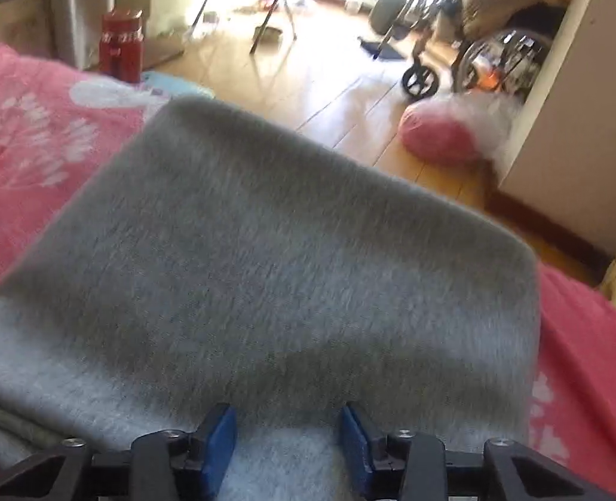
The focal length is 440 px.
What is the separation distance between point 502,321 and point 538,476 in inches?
4.35

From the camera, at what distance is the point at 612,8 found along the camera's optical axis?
0.78 meters

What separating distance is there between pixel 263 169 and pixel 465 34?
142.2 centimetres

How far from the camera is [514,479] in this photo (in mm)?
71

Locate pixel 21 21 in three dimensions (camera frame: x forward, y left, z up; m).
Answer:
(1.219, 1.008, 0.871)

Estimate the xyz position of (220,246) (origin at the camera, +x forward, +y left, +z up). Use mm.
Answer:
(198, 39, 2)

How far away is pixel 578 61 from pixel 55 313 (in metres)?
1.20

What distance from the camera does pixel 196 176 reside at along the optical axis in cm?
22.1

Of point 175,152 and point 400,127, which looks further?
point 400,127

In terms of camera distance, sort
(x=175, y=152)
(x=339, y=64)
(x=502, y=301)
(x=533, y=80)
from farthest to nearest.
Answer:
1. (x=339, y=64)
2. (x=533, y=80)
3. (x=175, y=152)
4. (x=502, y=301)

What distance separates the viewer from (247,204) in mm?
213

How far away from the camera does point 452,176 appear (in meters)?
1.35

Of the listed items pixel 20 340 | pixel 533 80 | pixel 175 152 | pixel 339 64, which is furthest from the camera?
pixel 339 64

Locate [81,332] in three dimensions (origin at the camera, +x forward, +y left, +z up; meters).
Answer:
(0.143, 0.081, -0.027)

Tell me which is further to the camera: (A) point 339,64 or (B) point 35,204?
(A) point 339,64

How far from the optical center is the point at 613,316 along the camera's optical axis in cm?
28.7

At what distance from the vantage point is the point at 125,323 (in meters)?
0.15

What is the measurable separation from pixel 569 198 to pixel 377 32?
3.425 ft

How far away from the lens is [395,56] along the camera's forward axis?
1.75m

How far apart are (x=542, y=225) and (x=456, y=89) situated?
2.077 feet

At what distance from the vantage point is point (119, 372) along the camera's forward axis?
13.8 cm

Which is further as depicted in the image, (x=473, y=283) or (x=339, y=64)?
(x=339, y=64)

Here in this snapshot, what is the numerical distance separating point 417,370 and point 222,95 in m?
1.48
